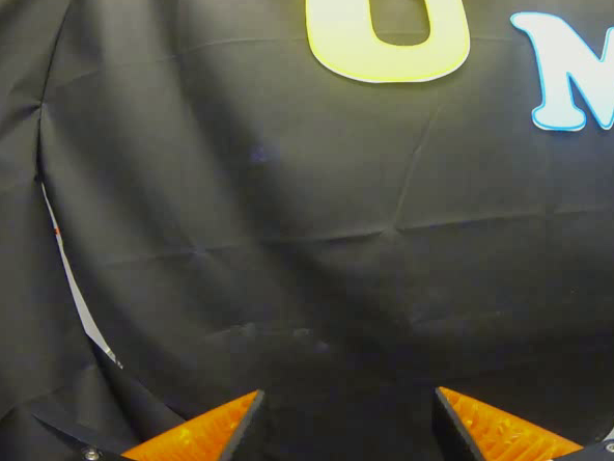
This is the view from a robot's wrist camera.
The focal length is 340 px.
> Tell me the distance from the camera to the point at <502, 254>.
Roughly 53.9cm.
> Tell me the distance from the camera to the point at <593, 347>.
Roughly 53.3cm.
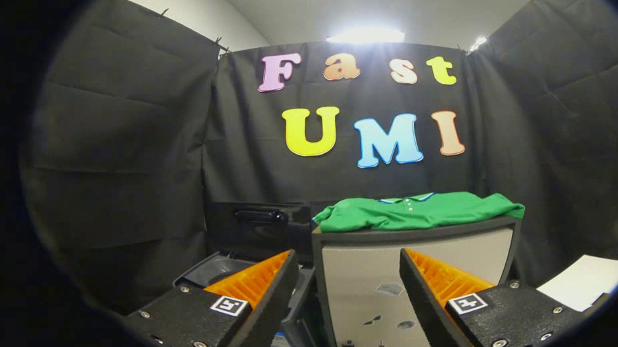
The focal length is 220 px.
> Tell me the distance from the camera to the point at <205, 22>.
Roughly 130.7cm.
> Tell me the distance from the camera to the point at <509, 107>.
Roughly 74.2cm.
